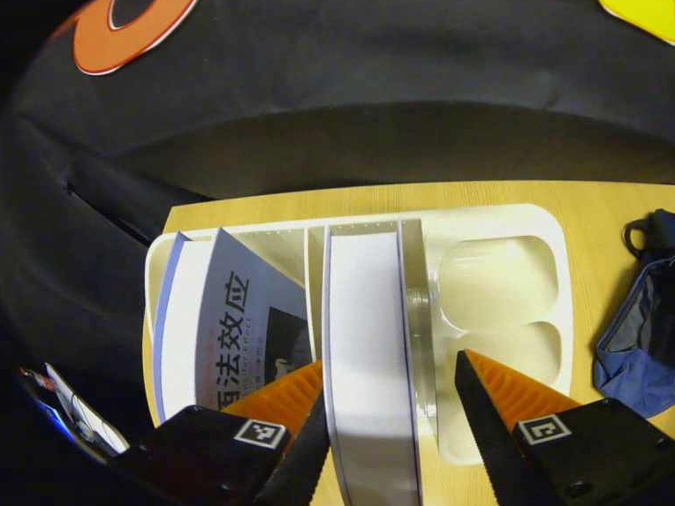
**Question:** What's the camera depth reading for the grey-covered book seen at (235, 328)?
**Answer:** Maybe 13.0 centimeters.

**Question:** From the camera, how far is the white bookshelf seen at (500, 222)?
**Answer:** Approximately 16.0 centimeters.

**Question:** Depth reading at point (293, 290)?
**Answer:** Around 20.8 centimeters.

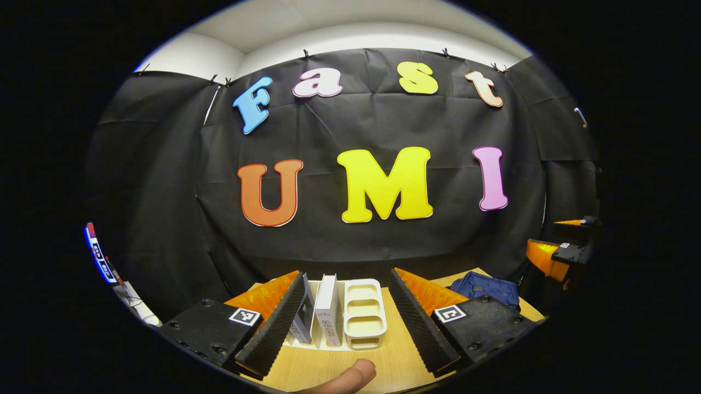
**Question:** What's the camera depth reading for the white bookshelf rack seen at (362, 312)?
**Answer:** Maybe 33.9 centimeters.

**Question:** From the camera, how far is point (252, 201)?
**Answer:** Approximately 57.8 centimeters.

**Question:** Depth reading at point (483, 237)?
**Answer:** Around 59.3 centimeters.

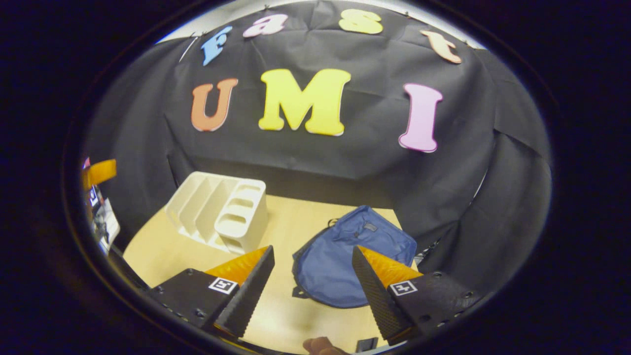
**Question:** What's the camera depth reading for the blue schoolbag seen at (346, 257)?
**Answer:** Maybe 44.3 centimeters.

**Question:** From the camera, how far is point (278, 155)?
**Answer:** Approximately 65.7 centimeters.

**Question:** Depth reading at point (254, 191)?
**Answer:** Around 51.0 centimeters.

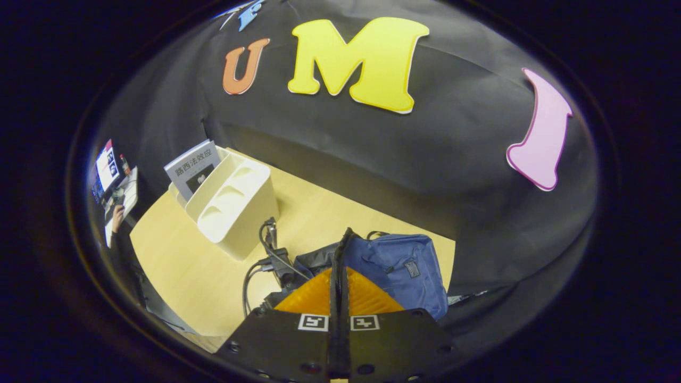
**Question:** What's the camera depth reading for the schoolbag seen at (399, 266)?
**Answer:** Maybe 37.7 centimeters.

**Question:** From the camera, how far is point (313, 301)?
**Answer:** Approximately 8.9 centimeters.

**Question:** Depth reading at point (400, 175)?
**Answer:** Around 40.0 centimeters.

